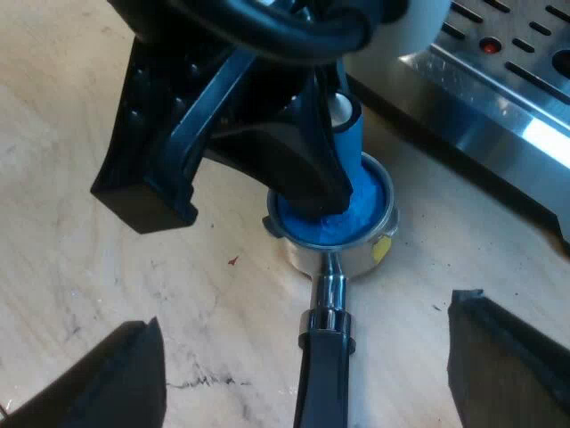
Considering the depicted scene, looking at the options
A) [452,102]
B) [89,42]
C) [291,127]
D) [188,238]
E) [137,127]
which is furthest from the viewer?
[89,42]

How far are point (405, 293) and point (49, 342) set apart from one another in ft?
0.573

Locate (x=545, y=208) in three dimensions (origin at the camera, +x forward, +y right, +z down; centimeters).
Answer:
(26.4, 12.2, -0.7)

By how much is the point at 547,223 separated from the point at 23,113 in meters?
0.303

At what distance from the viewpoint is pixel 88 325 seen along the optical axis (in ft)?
0.877

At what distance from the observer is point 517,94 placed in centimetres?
25.7

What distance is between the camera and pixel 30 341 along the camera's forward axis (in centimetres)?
26.4

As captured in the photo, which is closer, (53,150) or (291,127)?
(291,127)

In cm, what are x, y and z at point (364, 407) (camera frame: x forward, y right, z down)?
(24.7, 3.2, 8.3)

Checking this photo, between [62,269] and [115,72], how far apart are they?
13.3 cm

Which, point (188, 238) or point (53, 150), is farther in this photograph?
point (53, 150)

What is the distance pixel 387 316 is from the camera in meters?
0.266

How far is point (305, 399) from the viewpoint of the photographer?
0.741 ft

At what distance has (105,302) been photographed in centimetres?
27.3

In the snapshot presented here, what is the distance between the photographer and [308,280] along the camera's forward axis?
0.276m

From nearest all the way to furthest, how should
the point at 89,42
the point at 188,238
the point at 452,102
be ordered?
the point at 452,102
the point at 188,238
the point at 89,42

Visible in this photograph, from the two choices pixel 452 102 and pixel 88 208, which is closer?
pixel 452 102

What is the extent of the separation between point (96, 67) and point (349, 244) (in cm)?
21.0

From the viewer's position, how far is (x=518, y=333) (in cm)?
9.0

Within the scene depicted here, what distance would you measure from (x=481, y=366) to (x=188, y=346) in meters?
0.186

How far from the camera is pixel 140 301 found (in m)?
0.272

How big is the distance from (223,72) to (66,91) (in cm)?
22.3

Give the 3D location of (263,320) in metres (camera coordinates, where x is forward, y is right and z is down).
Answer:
(0.267, -0.015, 0.047)
